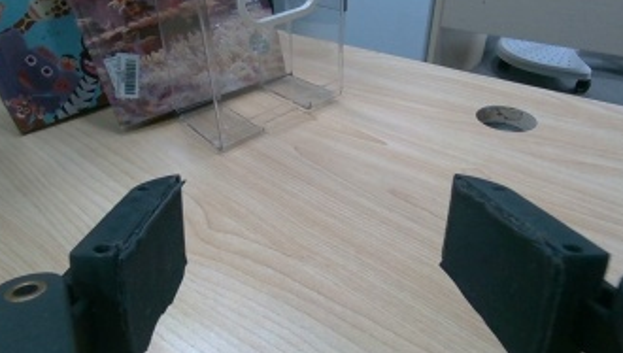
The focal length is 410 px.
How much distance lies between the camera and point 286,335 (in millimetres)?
204

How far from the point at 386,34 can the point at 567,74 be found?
2.462ft

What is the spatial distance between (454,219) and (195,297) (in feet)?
0.546

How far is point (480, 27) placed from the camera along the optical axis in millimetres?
1426

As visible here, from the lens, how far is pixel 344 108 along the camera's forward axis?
1.314 feet

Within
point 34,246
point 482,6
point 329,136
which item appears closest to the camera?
point 34,246

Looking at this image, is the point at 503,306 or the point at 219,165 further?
the point at 219,165

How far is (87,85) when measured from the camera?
15.50 inches

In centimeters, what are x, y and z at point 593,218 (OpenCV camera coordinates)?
(17.8, 2.6, 27.2)

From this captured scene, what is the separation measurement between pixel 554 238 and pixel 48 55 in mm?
434

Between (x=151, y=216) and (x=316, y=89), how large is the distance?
1.184 ft

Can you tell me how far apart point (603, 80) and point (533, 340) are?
2.112 m

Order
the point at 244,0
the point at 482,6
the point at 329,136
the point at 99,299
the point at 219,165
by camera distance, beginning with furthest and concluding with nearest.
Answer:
the point at 482,6, the point at 329,136, the point at 219,165, the point at 244,0, the point at 99,299

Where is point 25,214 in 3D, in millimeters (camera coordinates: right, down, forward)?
(-204, 27, 277)

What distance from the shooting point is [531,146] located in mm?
342

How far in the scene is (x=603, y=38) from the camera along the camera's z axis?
1234 millimetres

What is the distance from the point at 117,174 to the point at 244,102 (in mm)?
150

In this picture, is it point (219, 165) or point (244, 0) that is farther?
point (219, 165)

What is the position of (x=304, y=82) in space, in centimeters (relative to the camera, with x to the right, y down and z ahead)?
(-0.8, -10.1, 44.0)

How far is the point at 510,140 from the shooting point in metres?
0.349

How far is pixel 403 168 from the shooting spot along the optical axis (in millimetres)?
318

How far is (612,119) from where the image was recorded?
1.227ft

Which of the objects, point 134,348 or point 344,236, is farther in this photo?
point 344,236
